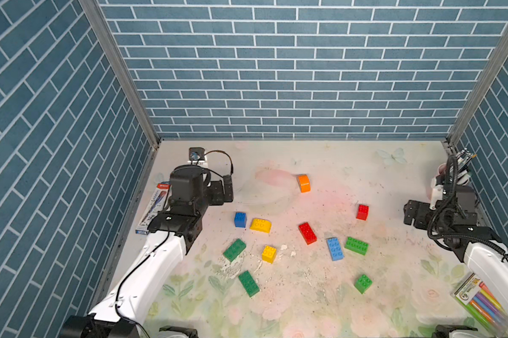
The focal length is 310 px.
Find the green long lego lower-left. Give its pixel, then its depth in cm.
(246, 279), 87.3 cm
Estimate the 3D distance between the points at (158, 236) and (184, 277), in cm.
39.2
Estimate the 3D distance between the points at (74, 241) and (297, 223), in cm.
61.3
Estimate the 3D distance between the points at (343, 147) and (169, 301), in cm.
78.8
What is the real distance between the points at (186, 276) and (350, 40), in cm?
85.2
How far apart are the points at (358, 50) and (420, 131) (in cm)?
46.9
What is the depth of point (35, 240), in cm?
68.5
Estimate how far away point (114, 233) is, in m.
1.008
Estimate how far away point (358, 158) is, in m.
1.186
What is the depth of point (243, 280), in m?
0.869
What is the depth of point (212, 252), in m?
0.935
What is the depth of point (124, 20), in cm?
90.8
